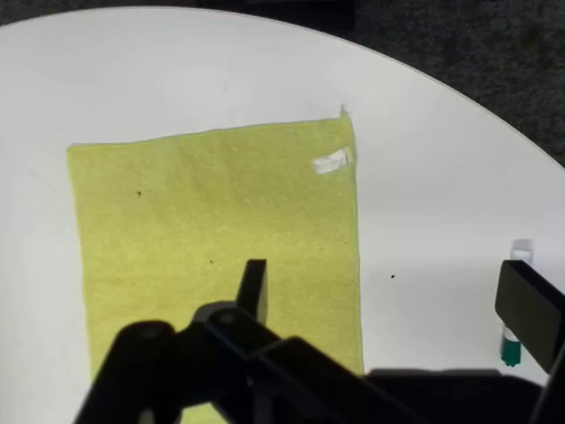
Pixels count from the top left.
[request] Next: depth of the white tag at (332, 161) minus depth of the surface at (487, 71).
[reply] -26.7 inches
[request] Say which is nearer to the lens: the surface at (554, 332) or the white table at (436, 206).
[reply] The surface at (554, 332)
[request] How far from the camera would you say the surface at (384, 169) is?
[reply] 17.2 inches
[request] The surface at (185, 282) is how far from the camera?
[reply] 19.2 inches
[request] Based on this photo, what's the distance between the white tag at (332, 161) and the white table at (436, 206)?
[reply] 4.6 inches
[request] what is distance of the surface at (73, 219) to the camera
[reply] 19.7 inches
